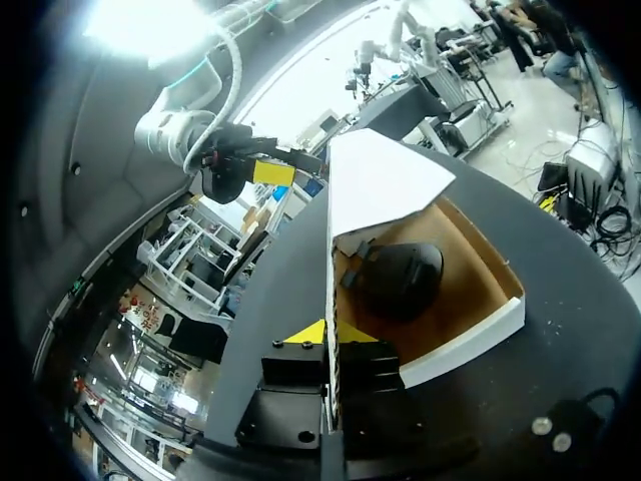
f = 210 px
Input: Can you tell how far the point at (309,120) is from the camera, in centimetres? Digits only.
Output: 391.5
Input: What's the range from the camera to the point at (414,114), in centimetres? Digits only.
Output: 92.7
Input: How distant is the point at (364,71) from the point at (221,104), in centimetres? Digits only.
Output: 380.1
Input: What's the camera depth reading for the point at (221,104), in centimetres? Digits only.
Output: 321.3
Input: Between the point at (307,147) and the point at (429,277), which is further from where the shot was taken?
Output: point at (307,147)
